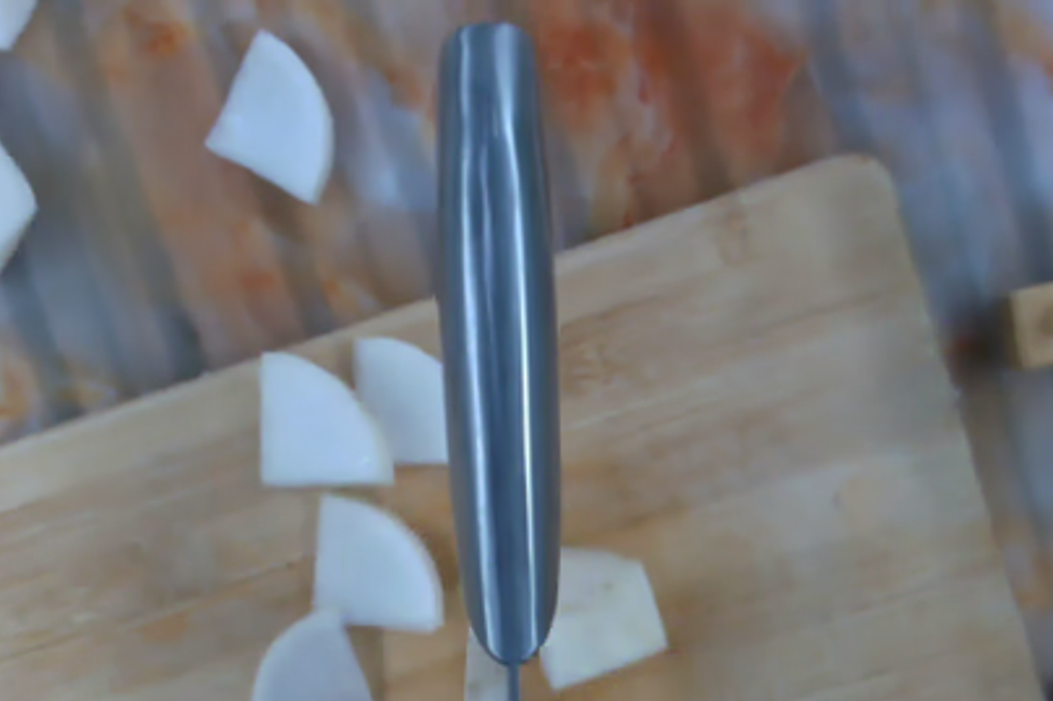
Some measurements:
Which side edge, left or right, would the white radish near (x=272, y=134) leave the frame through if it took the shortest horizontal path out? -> left
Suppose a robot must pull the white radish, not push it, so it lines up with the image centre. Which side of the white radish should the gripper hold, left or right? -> right
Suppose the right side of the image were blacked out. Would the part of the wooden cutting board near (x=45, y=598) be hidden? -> no
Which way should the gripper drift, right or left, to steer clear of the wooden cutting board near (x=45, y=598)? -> right
